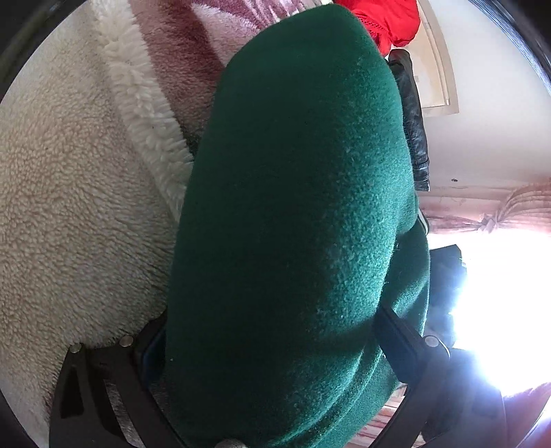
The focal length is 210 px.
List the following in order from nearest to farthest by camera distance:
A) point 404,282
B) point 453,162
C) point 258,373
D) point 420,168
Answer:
1. point 258,373
2. point 404,282
3. point 420,168
4. point 453,162

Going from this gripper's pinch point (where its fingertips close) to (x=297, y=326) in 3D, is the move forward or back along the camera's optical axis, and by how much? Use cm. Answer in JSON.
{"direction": "back", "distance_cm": 6.7}

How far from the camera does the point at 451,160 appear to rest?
118.2cm

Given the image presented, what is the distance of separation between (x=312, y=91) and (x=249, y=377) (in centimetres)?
10.2

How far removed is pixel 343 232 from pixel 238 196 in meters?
0.036

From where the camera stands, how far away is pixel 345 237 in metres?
0.068

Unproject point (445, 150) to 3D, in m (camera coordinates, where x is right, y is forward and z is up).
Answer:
(1.260, 1.154, 0.632)

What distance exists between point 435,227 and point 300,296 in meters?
1.481

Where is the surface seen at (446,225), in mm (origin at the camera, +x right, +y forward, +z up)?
(1107, 1090, 56)

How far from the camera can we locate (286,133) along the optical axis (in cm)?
6.4

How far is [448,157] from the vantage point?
46.55 inches

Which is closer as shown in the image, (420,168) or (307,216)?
(307,216)

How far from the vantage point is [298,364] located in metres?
0.063

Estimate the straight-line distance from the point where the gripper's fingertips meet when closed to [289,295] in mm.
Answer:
69

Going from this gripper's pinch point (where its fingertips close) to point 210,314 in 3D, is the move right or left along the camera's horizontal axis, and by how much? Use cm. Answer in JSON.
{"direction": "left", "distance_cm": 2.2}

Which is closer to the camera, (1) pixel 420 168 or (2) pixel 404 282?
(2) pixel 404 282

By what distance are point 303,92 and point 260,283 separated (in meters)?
0.067

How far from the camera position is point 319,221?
0.065 m

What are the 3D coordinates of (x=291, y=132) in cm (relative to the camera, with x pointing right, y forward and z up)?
(0.4, 6.4, 3.3)

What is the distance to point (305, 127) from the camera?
2.52 inches

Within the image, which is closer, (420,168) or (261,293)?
(261,293)

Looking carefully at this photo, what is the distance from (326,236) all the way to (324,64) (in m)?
0.068

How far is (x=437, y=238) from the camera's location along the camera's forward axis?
43.47 inches

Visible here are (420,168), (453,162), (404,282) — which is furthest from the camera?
(453,162)

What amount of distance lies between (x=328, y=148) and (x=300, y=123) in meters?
0.013

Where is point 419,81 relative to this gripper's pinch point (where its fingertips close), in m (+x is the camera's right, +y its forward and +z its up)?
(0.875, 0.714, 0.983)

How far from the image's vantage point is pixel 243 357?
0.201 feet
